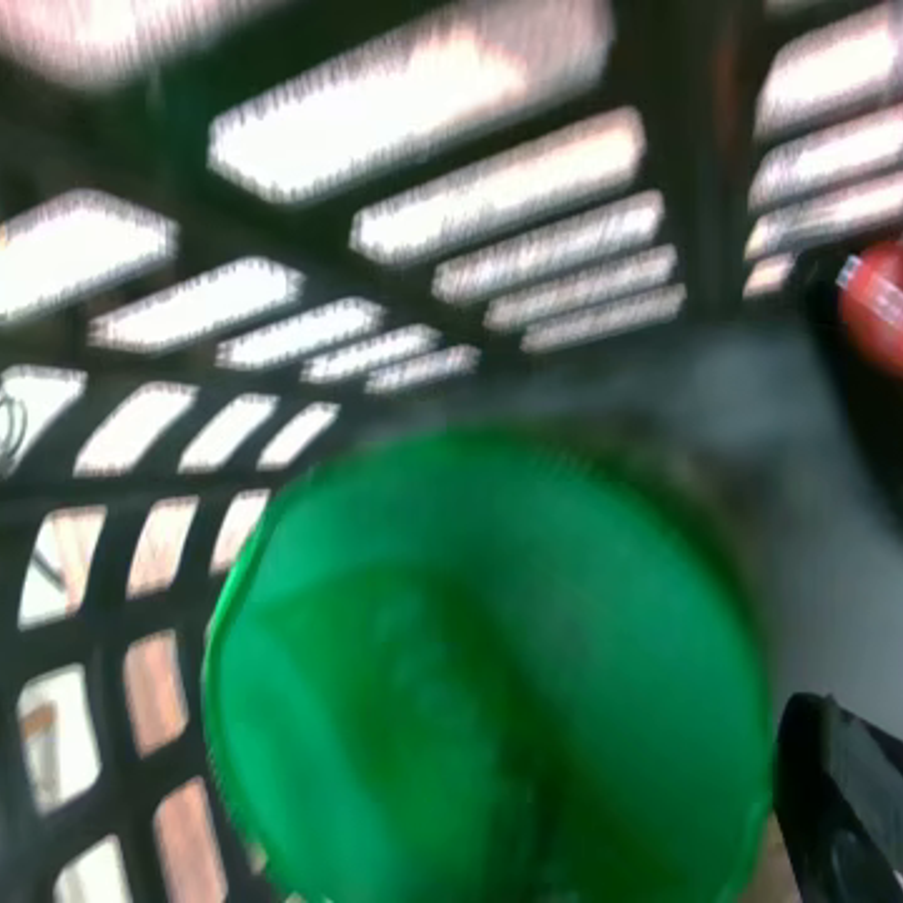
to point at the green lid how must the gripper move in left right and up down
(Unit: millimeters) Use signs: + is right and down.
14, -8
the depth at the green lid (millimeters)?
87
